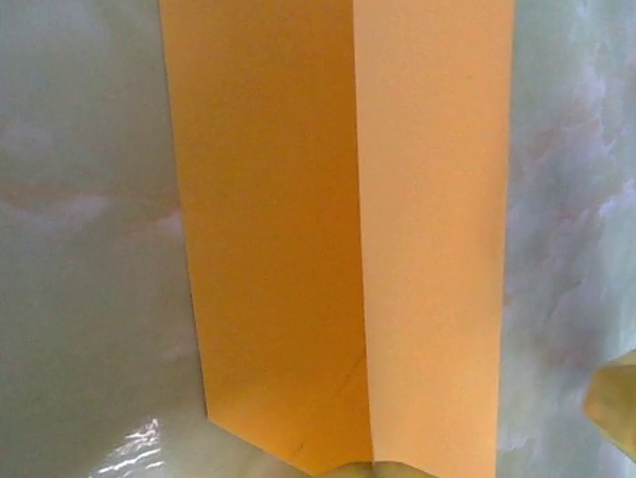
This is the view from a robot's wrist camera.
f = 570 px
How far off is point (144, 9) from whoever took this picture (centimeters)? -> Somewhere near 9.4 cm.
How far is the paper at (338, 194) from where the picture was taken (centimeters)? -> About 8.0 cm from the camera.
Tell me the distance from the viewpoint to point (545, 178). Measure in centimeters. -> Close to 18.4 cm.
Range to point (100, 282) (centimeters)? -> Estimated at 9.4 cm.
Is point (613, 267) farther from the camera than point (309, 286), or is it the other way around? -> Point (613, 267) is the farther one.
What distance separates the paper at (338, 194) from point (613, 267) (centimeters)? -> Looks like 19.6 cm.
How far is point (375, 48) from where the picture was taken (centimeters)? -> I'd say 7.9 cm.
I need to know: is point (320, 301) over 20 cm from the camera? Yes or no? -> No
